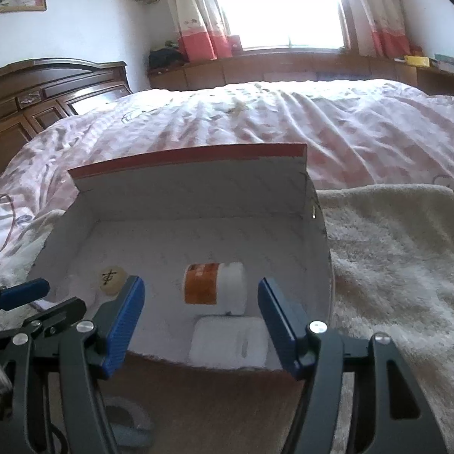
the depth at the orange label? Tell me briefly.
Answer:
16 centimetres from the camera.
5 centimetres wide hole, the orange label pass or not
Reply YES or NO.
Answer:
YES
